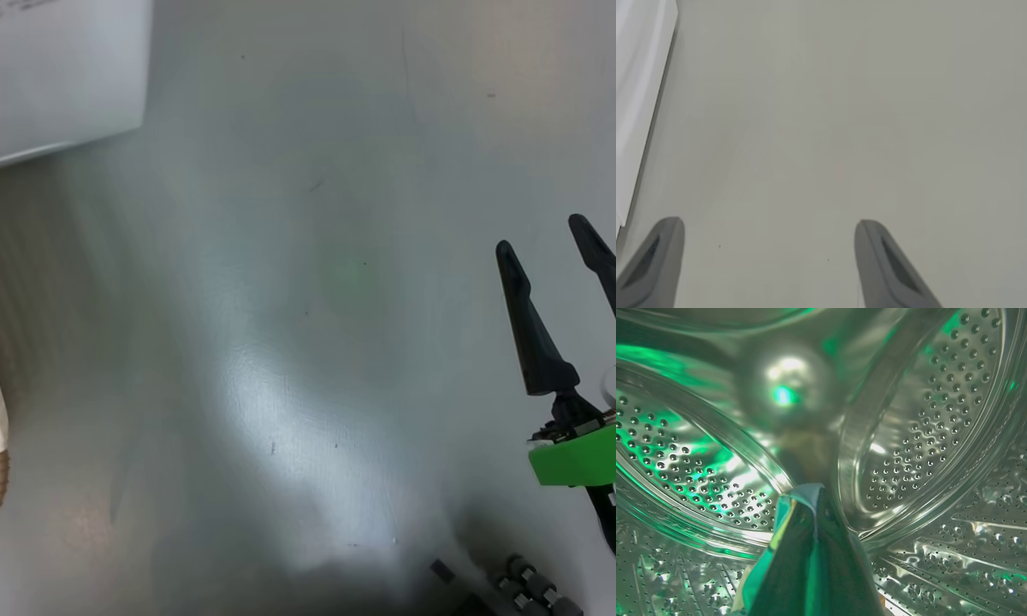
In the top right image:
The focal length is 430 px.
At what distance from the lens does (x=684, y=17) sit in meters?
0.616

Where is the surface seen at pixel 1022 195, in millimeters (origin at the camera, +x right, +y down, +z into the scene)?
(198, 42, 455)

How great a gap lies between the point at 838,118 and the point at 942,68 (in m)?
0.159

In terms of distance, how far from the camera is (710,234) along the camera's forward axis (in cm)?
40.8

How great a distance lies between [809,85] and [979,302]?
0.992 ft

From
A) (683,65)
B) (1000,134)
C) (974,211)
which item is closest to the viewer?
(974,211)

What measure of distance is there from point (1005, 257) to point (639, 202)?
35.6 cm

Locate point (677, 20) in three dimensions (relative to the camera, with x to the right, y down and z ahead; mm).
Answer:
(-210, -198, 613)

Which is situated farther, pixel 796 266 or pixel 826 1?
pixel 826 1

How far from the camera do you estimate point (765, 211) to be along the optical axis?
0.428 metres

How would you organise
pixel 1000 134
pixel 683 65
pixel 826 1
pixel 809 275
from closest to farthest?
pixel 809 275 < pixel 1000 134 < pixel 683 65 < pixel 826 1

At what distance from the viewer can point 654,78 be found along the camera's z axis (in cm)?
48.5

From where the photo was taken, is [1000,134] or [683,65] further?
[683,65]

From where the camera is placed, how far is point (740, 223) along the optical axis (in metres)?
0.418

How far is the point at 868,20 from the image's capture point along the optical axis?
62.8 cm

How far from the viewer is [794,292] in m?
0.379

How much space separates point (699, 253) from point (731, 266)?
0.115 feet

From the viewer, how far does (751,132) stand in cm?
49.1

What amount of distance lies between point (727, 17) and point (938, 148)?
1.157 ft

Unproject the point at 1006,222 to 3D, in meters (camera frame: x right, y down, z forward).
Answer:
(0.175, 0.066, 0.435)

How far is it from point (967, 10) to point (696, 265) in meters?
0.517

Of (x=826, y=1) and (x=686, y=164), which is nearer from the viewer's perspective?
(x=686, y=164)

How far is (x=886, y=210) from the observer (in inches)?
17.14
